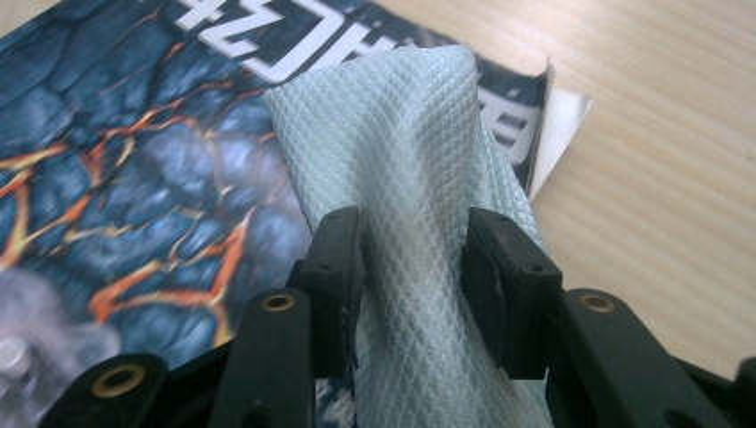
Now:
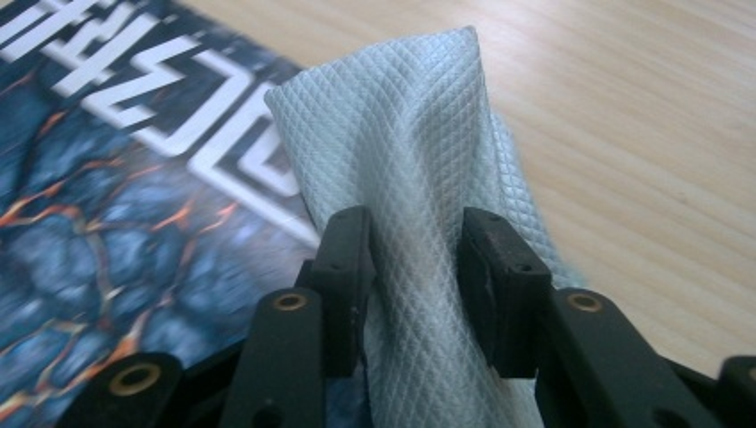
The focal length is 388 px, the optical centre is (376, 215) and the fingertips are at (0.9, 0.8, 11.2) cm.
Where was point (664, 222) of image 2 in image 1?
[728, 175]
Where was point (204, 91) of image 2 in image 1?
[301, 30]
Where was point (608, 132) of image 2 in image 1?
[676, 92]
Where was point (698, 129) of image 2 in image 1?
out of view
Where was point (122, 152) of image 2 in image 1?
[232, 76]
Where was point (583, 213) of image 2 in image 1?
[647, 161]
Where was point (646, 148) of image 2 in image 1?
[713, 108]
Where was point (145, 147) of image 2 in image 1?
[251, 73]
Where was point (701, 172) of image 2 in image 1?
out of view
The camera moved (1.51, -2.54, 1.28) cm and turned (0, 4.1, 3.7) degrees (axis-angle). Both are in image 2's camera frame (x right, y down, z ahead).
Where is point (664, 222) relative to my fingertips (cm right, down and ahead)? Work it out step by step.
In image 1: (728, 175)
Lens distortion: small
With the camera's turn undone = (728, 175) rotated by (0, -4.1, -3.7) degrees = (677, 157)
Shift in y = 157 - 222 = -65 px
Pixels from centre = 157 - 215 = -58 px
Depth = (focal length * move down - pixels from centre * move ahead) / shift = (388 * (-2.54) - (-58) * 1.28) / (-65) = (-985.52 - (-74.24)) / (-65) = -911.28 / (-65) = 14.0 cm
Right of the camera = (x - centre x) * depth / focal length = (664 - 376) * 14.0 / 388 = 10.4 cm
Down from the camera = (y - centre y) * depth / focal length = (222 - 215) * 14.0 / 388 = 0.3 cm
Offset = (right, down, depth) - fingertips = (10.4, 0.3, 14.0) - (0.9, 0.8, 11.2) = (9.5, -0.5, 2.8) cm
Would the fingertips close on that exact spot? no
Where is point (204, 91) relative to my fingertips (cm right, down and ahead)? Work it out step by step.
In image 1: (301, 30)
Lens distortion: small
With the camera's turn undone = (301, 30) rotated by (0, -4.1, -3.7) degrees = (260, 33)
Shift in y = 33 - 91 = -58 px
Pixels from centre = 33 - 215 = -182 px
Depth = (focal length * move down - pixels from centre * move ahead) / shift = (388 * (-2.54) - (-182) * 1.28) / (-58) = (-985.52 - (-232.96)) / (-58) = -752.56 / (-58) = 13.0 cm
Right of the camera = (x - centre x) * depth / focal length = (204 - 376) * 13.0 / 388 = -5.8 cm
Down from the camera = (y - centre y) * depth / focal length = (91 - 215) * 13.0 / 388 = -4.2 cm
Offset = (right, down, depth) - fingertips = (-5.8, -4.2, 13.0) - (0.9, 0.8, 11.2) = (-6.7, -5.0, 1.8) cm
Would the fingertips close on that exact spot? no
